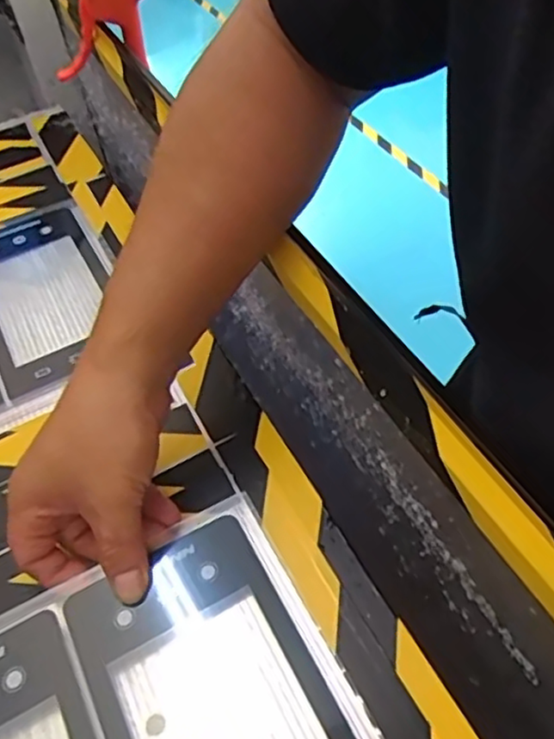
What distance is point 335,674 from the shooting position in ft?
1.130

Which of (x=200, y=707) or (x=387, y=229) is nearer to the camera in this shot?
(x=200, y=707)

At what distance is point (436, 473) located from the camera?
1.066 ft

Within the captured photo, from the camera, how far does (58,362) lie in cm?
49.2

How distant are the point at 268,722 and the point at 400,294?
0.461 metres

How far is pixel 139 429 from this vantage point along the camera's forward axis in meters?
0.349

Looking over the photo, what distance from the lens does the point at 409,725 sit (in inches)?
12.90

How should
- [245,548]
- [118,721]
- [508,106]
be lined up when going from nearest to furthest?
[508,106] → [118,721] → [245,548]

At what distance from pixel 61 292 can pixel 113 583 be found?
262mm

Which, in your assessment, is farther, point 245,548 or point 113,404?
point 245,548

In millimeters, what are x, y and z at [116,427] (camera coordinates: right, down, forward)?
(-80, 29, 341)

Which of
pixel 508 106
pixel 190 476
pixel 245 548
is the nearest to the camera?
pixel 508 106

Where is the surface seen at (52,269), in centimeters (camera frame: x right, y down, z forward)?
(-18.7, -8.3, 55.7)

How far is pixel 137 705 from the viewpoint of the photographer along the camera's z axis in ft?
1.124

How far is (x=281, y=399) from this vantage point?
55.2 centimetres

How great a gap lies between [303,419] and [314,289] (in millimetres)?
154

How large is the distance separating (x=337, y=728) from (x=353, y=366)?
17.6cm

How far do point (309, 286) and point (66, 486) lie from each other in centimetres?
17.1

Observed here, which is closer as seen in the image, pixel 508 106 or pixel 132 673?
pixel 508 106

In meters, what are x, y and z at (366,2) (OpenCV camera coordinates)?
(0.042, -0.170, 0.301)

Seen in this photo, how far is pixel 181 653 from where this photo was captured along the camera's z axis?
1.170ft

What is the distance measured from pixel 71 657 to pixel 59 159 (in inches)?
19.03

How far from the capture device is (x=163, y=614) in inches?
14.30
